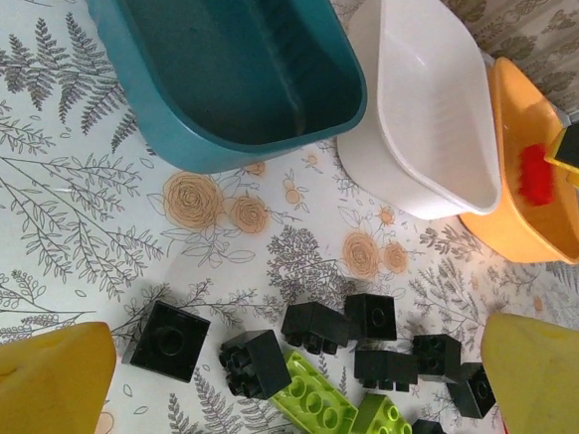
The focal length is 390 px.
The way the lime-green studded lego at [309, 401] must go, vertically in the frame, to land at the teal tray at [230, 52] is up.
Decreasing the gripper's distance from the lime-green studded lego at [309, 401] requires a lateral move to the right.
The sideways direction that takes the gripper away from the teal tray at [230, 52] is right.
